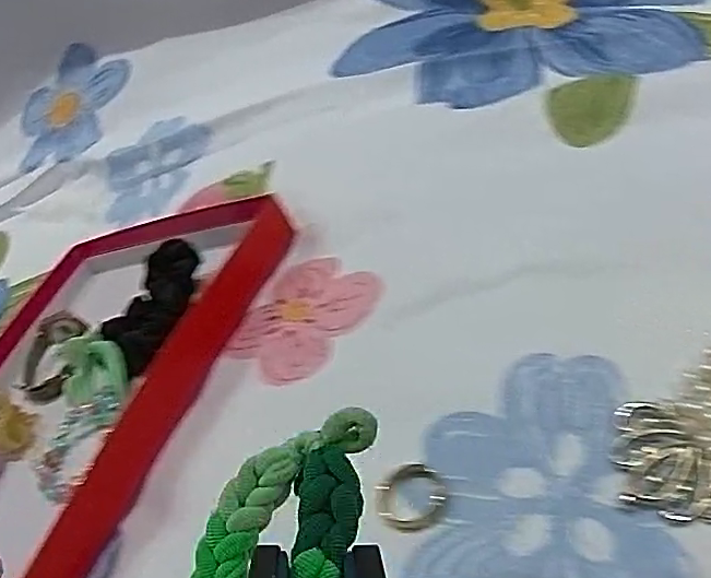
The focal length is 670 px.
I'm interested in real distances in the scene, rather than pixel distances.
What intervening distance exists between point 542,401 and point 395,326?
0.264 feet

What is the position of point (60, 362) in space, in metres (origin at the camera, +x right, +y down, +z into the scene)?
(-0.195, 0.045, 0.415)

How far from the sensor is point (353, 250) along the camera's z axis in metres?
0.340

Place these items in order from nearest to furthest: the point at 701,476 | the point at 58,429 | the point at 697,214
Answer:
1. the point at 701,476
2. the point at 697,214
3. the point at 58,429

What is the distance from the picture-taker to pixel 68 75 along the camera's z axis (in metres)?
0.604

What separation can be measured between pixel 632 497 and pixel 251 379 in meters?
0.179

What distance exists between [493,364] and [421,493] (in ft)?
0.189

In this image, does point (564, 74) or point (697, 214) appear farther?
point (564, 74)

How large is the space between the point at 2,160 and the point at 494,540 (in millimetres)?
636

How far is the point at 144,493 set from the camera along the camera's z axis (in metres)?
0.275

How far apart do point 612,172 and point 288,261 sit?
0.570ft

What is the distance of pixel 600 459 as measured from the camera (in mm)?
204

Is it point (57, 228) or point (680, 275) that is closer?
point (680, 275)

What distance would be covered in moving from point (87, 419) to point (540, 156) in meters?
0.268

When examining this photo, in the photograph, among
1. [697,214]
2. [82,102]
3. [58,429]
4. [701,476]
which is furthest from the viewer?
[82,102]

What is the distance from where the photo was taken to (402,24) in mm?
484

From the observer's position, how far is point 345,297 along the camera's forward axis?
316 mm

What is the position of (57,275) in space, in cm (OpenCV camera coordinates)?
(-22.2, -1.5, 47.1)

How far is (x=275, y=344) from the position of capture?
12.40 inches

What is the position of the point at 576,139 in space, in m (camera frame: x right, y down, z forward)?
(0.112, -0.079, 0.326)

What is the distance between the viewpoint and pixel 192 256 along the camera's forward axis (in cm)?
37.2

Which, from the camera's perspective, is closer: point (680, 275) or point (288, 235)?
point (680, 275)

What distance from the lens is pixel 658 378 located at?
21.5 cm
